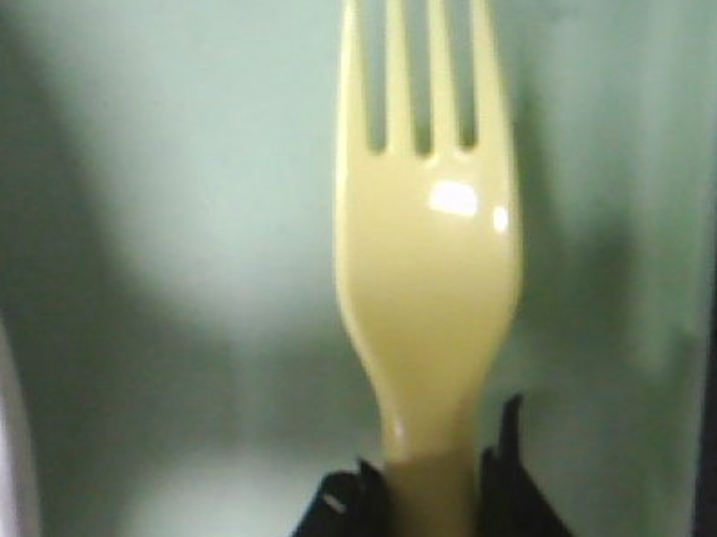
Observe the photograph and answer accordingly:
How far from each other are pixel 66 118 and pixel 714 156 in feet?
0.31

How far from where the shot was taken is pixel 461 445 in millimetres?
114

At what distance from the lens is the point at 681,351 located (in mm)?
129

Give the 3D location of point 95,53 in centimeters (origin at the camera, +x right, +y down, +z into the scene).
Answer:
(-3.8, -3.1, 13.4)

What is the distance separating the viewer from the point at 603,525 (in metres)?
0.14

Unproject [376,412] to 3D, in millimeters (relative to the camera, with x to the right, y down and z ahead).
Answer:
(3, 23, 139)

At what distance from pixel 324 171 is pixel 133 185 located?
29mm

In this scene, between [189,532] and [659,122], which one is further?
[189,532]

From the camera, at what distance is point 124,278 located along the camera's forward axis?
139mm

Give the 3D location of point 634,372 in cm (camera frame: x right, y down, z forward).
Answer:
(4.1, 1.6, 13.2)

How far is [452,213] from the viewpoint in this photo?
0.385 ft

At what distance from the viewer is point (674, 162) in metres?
0.12

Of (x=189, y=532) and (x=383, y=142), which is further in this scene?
(x=189, y=532)

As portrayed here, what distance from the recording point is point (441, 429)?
0.11 metres

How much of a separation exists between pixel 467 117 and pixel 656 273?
0.118ft

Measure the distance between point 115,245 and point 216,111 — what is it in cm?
2.6

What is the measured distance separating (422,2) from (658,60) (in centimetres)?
3.4

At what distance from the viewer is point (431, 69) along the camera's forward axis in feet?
0.40

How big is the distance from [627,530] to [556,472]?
0.01 meters

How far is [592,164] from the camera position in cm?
12.9
